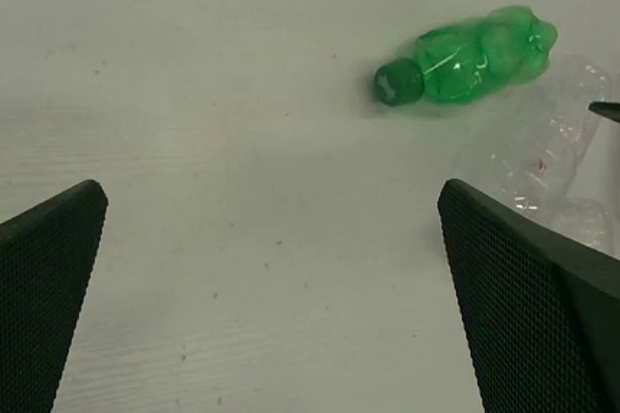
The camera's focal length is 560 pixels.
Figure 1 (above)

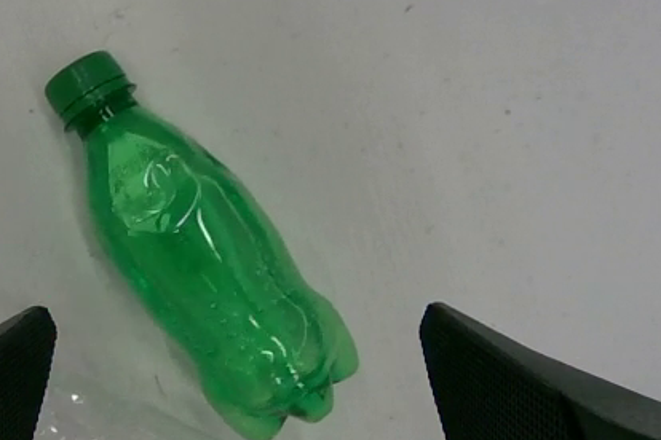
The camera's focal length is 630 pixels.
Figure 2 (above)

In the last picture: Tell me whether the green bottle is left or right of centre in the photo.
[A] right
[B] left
B

